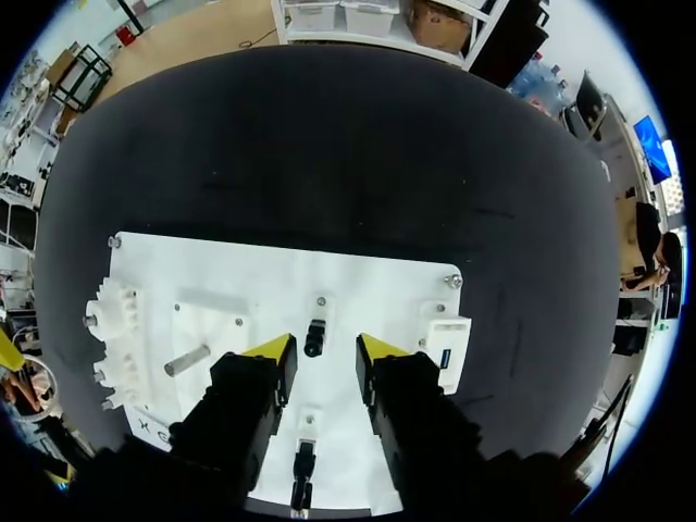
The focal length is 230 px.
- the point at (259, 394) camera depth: 62 mm
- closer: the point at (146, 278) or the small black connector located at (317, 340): the small black connector located at (317, 340)
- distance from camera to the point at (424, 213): 149 mm
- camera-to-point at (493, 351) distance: 139 mm
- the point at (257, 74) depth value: 161 mm
